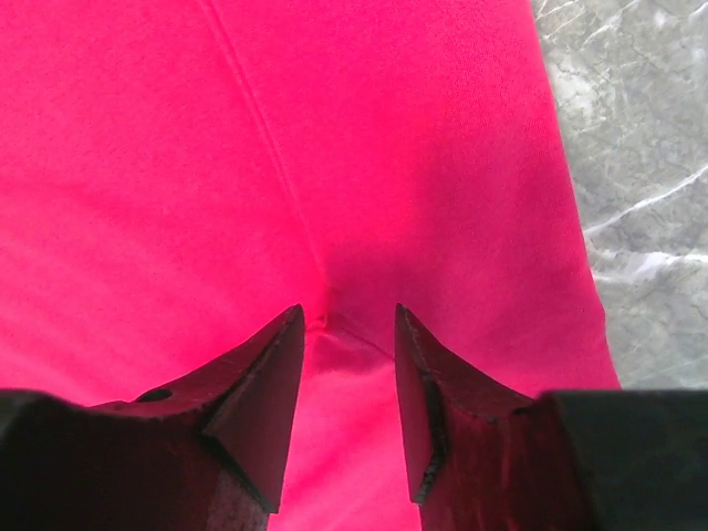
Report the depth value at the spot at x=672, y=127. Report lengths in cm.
roughly 14.3cm
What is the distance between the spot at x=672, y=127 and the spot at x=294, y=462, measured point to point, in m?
roughly 0.211m
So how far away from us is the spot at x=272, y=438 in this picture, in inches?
roughly 4.0in
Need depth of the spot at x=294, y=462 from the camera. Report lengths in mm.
roughly 215mm
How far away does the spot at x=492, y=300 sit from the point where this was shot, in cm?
roughly 17.0cm
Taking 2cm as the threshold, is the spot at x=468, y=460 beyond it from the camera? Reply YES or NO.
YES
